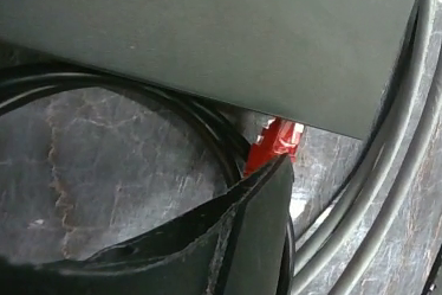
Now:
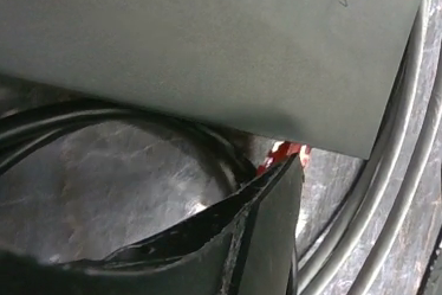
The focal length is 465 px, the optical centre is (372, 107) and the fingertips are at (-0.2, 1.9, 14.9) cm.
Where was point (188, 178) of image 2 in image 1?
[178, 150]
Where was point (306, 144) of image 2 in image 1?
[293, 121]
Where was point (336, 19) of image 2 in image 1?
out of view
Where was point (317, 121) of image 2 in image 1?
[307, 99]
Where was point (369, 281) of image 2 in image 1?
[374, 265]
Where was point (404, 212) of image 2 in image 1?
[412, 198]
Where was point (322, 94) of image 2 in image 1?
[311, 70]
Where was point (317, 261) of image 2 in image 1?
[316, 241]
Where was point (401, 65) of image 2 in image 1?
[403, 45]
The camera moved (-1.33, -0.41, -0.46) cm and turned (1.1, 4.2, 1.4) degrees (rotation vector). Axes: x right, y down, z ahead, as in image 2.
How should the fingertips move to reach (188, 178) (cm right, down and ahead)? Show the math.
Same point in image 1: (178, 150)
Lens distortion: small
Without the rotation = (178, 150) rotated by (-1.1, -4.2, -1.4) degrees = (137, 166)
Disparity in x = 137 − 188 = -51 px
Pixels from centre = 137 − 372 = -235 px
Depth = (focal length × move right − pixels from centre × move ahead) / disparity = (465 × (-1.33) − (-235) × (-0.46)) / (-51) = (-618.45 − 108.1) / (-51) = -726.55 / (-51) = 14.2 cm
Right of the camera = (x − centre x) × depth / focal length = (188 − 372) × 14.2 / 465 = -5.6 cm
Down from the camera = (y − centre y) × depth / focal length = (178 − 107) × 14.2 / 465 = 2.2 cm
Offset = (right, down, depth) − fingertips = (-5.6, 2.2, 14.2) − (-0.2, 1.9, 14.9) = (-5.4, 0.3, -0.7) cm
Would the fingertips close on that exact spot? no
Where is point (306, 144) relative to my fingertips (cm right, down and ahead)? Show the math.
Same point in image 1: (293, 121)
Lens distortion: small
Without the rotation = (293, 121) rotated by (-1.1, -4.2, -1.4) degrees = (258, 133)
Disparity in x = 258 − 306 = -48 px
Pixels from centre = 258 − 372 = -114 px
Depth = (focal length × move right − pixels from centre × move ahead) / disparity = (465 × (-1.33) − (-114) × (-0.46)) / (-48) = (-618.45 − 52.44) / (-48) = -670.89 / (-48) = 14.0 cm
Right of the camera = (x − centre x) × depth / focal length = (306 − 372) × 14.0 / 465 = -2.0 cm
Down from the camera = (y − centre y) × depth / focal length = (144 − 107) × 14.0 / 465 = 1.1 cm
Offset = (right, down, depth) − fingertips = (-2.0, 1.1, 14.0) − (-0.2, 1.9, 14.9) = (-1.8, -0.8, -0.9) cm
Would the fingertips close on that exact spot? maybe
